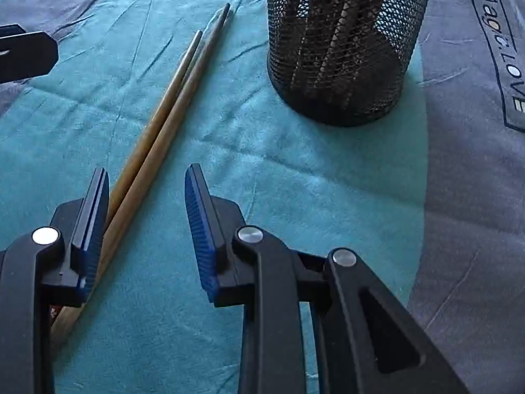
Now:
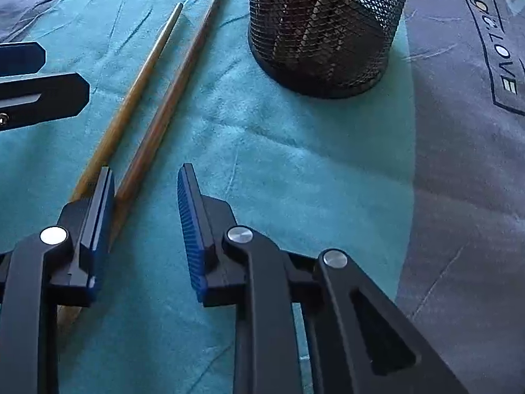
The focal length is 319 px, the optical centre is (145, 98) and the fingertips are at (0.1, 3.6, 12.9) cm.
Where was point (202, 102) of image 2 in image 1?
[223, 131]
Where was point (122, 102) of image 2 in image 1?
[144, 130]
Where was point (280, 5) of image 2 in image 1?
[299, 34]
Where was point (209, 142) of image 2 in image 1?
[229, 170]
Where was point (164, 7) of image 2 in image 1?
[185, 34]
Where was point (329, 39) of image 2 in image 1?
[345, 71]
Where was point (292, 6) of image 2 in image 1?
[310, 39]
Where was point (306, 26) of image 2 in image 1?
[323, 58]
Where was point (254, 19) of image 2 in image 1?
[273, 49]
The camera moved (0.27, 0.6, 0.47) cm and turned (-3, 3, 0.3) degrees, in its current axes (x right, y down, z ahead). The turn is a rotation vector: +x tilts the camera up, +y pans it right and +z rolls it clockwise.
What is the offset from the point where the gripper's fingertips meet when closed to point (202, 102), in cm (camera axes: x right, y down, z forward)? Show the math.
Same point in image 1: (223, 131)
Lens distortion: small
Corrected for the turn = (223, 131) rotated by (3, -3, -0.3) degrees = (205, 114)
Disparity in y = 114 - 102 = 12 px
Pixels from centre = 114 - 98 = 16 px
Depth = (focal length * move down - pixels from centre * move ahead) / disparity = (319 * 0.6 - 16 * 0.47) / 12 = (191.4 - 7.52) / 12 = 183.88 / 12 = 15.3 cm
Right of the camera = (x - centre x) * depth / focal length = (202 - 145) * 15.3 / 319 = 2.7 cm
Down from the camera = (y - centre y) * depth / focal length = (102 - 98) * 15.3 / 319 = 0.2 cm
Offset = (right, down, depth) - fingertips = (2.7, 0.2, 15.3) - (0.1, 3.6, 12.9) = (2.6, -3.4, 2.4) cm
Is that point where the fingertips would close? no
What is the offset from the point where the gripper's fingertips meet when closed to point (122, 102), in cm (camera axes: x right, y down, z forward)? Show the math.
Same point in image 1: (144, 130)
Lens distortion: small
Corrected for the turn = (144, 130) rotated by (3, -3, -0.3) degrees = (127, 113)
Disparity in y = 113 - 102 = 11 px
Pixels from centre = 113 - 98 = 15 px
Depth = (focal length * move down - pixels from centre * move ahead) / disparity = (319 * 0.6 - 15 * 0.47) / 11 = (191.4 - 7.05) / 11 = 184.35 / 11 = 16.8 cm
Right of the camera = (x - centre x) * depth / focal length = (122 - 145) * 16.8 / 319 = -1.2 cm
Down from the camera = (y - centre y) * depth / focal length = (102 - 98) * 16.8 / 319 = 0.2 cm
Offset = (right, down, depth) - fingertips = (-1.2, 0.2, 16.8) - (0.1, 3.6, 12.9) = (-1.3, -3.4, 3.9) cm
Is that point where the fingertips would close? no
